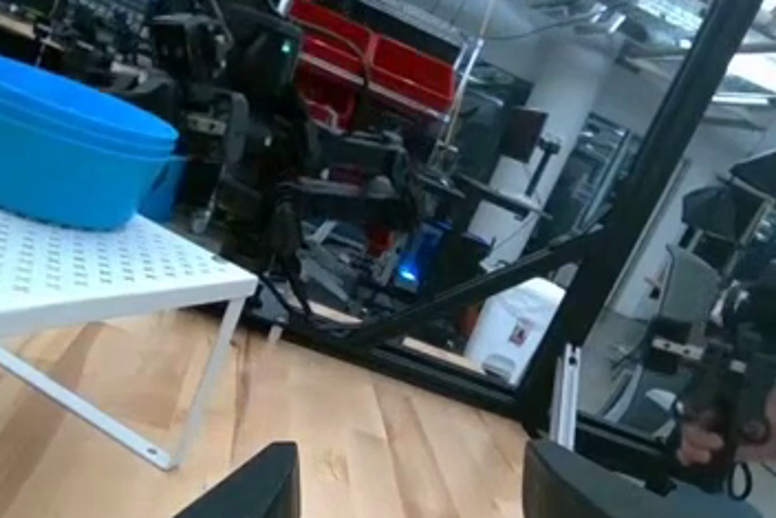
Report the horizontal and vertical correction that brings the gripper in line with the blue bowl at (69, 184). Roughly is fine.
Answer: left 146mm and up 16mm
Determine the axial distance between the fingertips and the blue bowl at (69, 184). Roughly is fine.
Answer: approx. 251mm
